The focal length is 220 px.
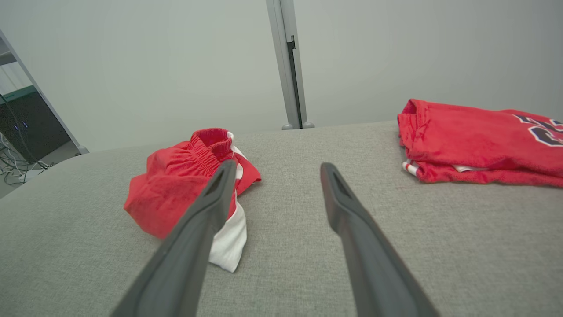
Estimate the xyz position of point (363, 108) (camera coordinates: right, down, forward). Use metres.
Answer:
(0.253, -0.145, 0.649)

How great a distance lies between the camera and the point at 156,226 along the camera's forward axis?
0.19 m

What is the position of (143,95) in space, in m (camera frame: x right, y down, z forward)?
(-0.486, -0.215, 0.749)

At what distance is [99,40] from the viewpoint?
664mm

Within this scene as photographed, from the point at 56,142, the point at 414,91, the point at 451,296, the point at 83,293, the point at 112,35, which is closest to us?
the point at 451,296

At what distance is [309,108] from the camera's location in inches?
26.76

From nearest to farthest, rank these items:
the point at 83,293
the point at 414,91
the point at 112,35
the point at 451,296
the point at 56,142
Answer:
the point at 451,296 → the point at 83,293 → the point at 414,91 → the point at 112,35 → the point at 56,142

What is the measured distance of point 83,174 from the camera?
16.40 inches

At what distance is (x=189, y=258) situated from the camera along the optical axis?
0.06 meters

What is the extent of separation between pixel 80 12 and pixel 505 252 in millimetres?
1057

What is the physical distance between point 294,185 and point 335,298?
133mm

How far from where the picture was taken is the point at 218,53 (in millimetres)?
630

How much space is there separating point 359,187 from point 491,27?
58.4 cm

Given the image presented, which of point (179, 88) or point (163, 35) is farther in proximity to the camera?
point (179, 88)

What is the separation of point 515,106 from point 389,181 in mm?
633

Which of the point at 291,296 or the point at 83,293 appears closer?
the point at 291,296

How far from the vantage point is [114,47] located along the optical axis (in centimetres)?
66.9

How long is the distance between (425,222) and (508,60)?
24.23 inches

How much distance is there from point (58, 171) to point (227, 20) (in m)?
0.56

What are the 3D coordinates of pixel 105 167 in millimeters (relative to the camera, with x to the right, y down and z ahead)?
(-355, 24, 425)

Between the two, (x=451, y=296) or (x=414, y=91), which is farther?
(x=414, y=91)

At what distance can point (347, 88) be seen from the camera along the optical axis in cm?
62.5

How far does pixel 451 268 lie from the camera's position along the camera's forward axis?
6.30 inches
